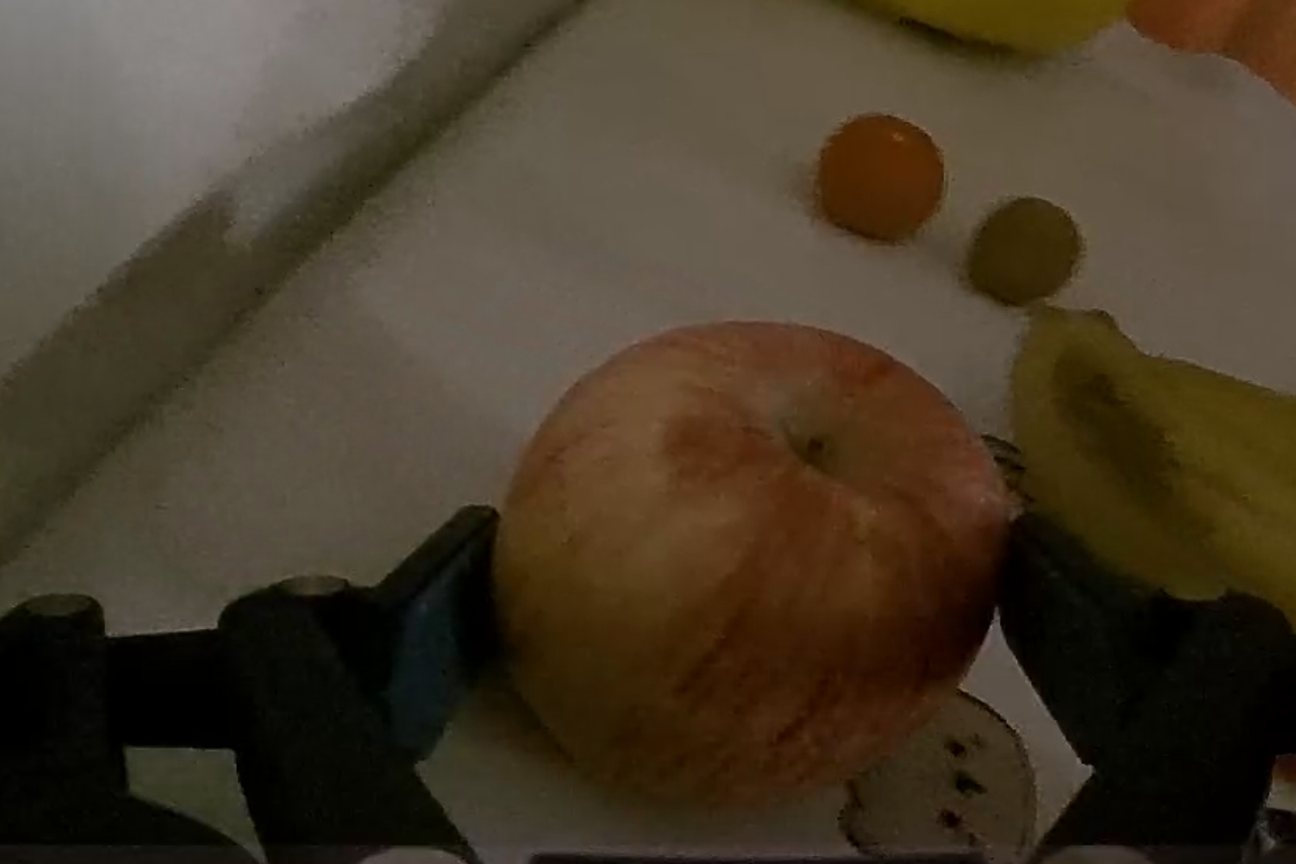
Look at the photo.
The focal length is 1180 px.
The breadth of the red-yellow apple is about 5.7 centimetres.
